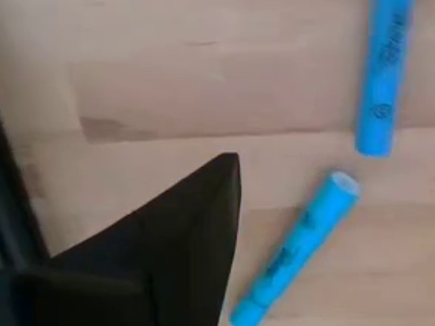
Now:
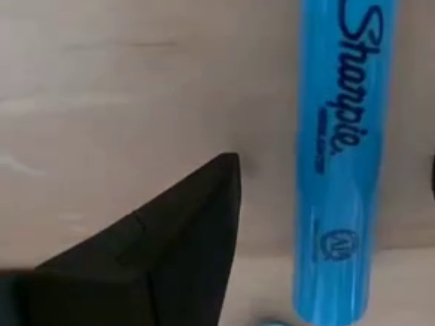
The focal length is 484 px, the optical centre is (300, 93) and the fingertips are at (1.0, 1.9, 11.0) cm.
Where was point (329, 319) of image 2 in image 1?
[373, 149]
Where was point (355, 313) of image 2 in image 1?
[387, 148]
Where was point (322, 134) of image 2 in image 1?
[377, 60]
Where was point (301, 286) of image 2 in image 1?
[362, 132]
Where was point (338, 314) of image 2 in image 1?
[381, 146]
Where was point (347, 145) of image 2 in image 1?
[390, 63]
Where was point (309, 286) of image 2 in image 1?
[364, 133]
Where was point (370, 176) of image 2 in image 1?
[395, 82]
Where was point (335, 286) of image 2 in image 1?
[379, 131]
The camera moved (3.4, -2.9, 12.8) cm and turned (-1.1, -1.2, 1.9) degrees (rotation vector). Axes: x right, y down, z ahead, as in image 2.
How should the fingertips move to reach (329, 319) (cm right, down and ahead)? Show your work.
In image 1: (373, 149)
Lens distortion: small
Without the rotation = (373, 149) rotated by (1.1, 1.2, -1.9) degrees = (385, 137)
Disparity in y = 137 − 319 = -182 px
Pixels from centre = 137 − 93 = 44 px
Depth = (focal length × move down − pixels from centre × move ahead) ÷ disparity = (484 × (-2.9) − 44 × 12.8) ÷ (-182) = (-1403.6 − 563.2) ÷ (-182) = -1966.8 ÷ (-182) = 10.8 cm
Right of the camera = (x − centre x) × depth ÷ focal length = (329 − 300) × 10.8 ÷ 484 = 0.6 cm
Down from the camera = (y − centre y) × depth ÷ focal length = (319 − 93) × 10.8 ÷ 484 = 5.0 cm
From the fingertips = (right, down, depth) − fingertips = (0.6, 5.0, 10.8) − (1.0, 1.9, 11.0) = (-0.4, 3.1, -0.2) cm
Between the fingers? no
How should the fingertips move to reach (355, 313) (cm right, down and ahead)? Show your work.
In image 1: (387, 148)
Lens distortion: small
Without the rotation = (387, 148) rotated by (1.1, 1.2, -1.9) degrees = (399, 136)
Disparity in y = 136 − 313 = -177 px
Pixels from centre = 136 − 93 = 43 px
Depth = (focal length × move down − pixels from centre × move ahead) ÷ disparity = (484 × (-2.9) − 43 × 12.8) ÷ (-177) = (-1403.6 − 550.4) ÷ (-177) = -1954 ÷ (-177) = 11.0 cm
Right of the camera = (x − centre x) × depth ÷ focal length = (355 − 300) × 11.0 ÷ 484 = 1.2 cm
Down from the camera = (y − centre y) × depth ÷ focal length = (313 − 93) × 11.0 ÷ 484 = 5.0 cm
From the fingertips = (right, down, depth) − fingertips = (1.2, 5.0, 11.0) − (1.0, 1.9, 11.0) = (0.2, 3.1, 0.0) cm
Between the fingers? no
